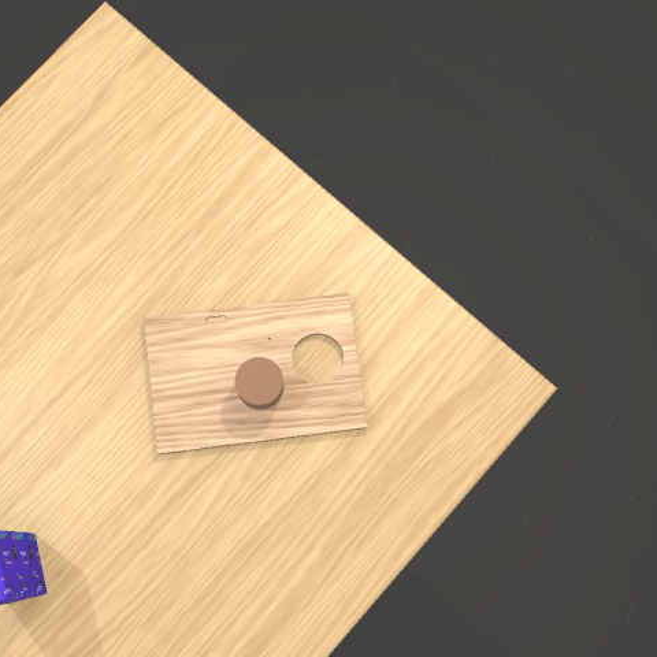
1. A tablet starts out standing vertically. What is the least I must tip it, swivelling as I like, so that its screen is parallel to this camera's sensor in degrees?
79
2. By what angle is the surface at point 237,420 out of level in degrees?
0
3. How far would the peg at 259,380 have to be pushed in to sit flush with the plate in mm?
39
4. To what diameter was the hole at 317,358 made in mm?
49
